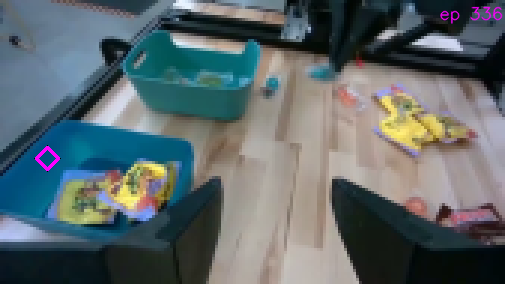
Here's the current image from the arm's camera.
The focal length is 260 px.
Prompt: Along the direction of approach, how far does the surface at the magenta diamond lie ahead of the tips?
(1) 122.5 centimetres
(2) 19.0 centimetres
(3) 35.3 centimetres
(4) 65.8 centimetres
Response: 2

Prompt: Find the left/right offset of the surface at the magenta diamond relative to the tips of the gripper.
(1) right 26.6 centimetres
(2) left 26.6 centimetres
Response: 2

